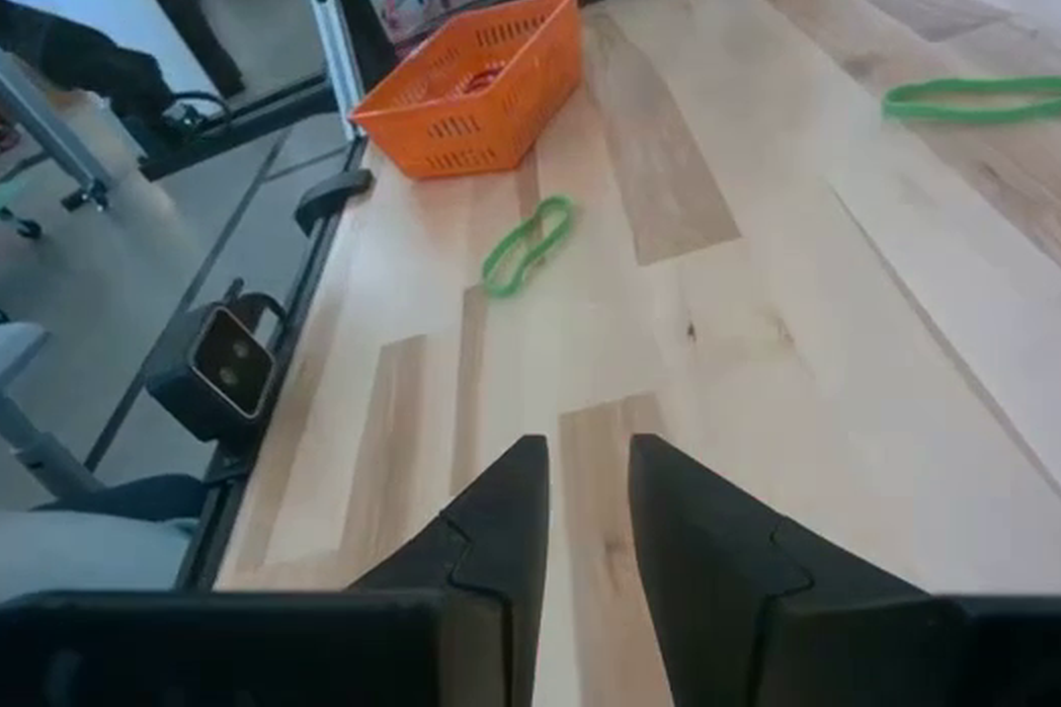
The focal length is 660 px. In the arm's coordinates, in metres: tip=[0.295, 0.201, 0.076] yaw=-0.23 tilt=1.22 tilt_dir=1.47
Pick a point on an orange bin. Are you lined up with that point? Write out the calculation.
Orange bin: at (454, 116)
Where the gripper would land if it went straight down: (689, 677)
Offset right in the picture: about -0.072 m
Offset up in the picture: about 0.304 m
Picture right, in the arm's axes = (cos(yaw), sin(yaw)) = (cos(-0.23), sin(-0.23)) = (0.974, -0.228)
Picture up, in the arm's axes = (-sin(yaw), cos(yaw)) = (0.228, 0.974)
Move = offset right * picture right + offset up * picture up = -0.072 * (0.974, -0.228) + 0.304 * (0.228, 0.974) = (-0.001, 0.313) m
Target = tip + move = (0.295, 0.201) + (-0.001, 0.313) = (0.294, 0.514) m
Length of the move = sqrt((-0.001)^2 + 0.313^2) = 0.313 m
Lined up (within 0.02 m)? 0.313 >= 0.02, so no
